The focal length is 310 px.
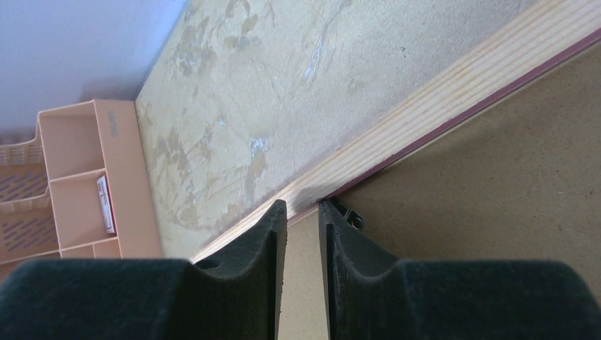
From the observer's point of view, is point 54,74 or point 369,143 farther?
point 54,74

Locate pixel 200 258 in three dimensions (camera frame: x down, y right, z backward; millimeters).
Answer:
(68, -86, -250)

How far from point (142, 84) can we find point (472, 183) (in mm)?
391

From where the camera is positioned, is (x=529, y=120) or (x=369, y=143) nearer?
(x=529, y=120)

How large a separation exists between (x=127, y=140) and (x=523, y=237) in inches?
15.44

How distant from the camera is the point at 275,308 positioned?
106 mm

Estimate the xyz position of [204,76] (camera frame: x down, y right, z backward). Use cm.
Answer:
(-7.9, -8.2, -24.6)

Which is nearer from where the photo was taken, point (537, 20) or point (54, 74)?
point (537, 20)

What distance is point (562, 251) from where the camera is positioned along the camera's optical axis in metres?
0.094

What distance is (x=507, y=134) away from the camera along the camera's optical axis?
0.332 feet

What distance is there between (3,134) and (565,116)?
59.3 cm

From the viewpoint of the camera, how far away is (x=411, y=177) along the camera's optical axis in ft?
0.411

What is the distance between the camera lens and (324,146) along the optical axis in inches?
6.44

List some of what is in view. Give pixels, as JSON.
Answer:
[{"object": "small black turn clip", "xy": [350, 216]}]

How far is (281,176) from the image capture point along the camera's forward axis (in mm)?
192

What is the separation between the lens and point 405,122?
4.35 inches

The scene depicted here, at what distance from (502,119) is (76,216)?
0.431 meters

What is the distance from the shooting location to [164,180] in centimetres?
33.2
